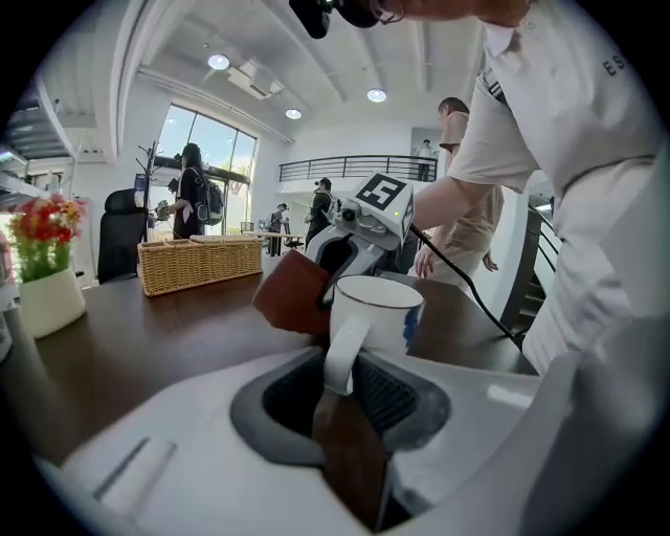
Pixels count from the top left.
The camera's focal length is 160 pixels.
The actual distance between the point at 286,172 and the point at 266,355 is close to 7.01 m.
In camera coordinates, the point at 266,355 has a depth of 0.15 m.
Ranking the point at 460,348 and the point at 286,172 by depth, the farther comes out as the point at 286,172.
